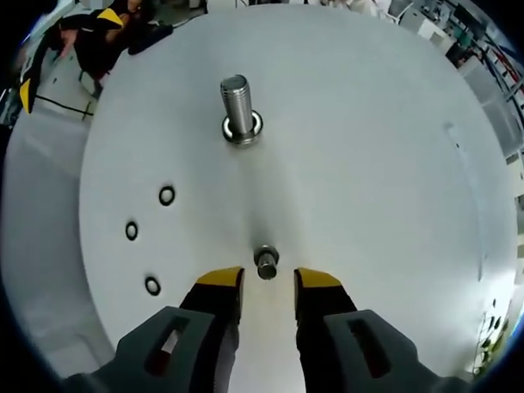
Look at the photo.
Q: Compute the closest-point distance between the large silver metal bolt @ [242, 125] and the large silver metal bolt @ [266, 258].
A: roughly 0.081 metres
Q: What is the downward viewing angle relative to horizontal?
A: roughly 77°
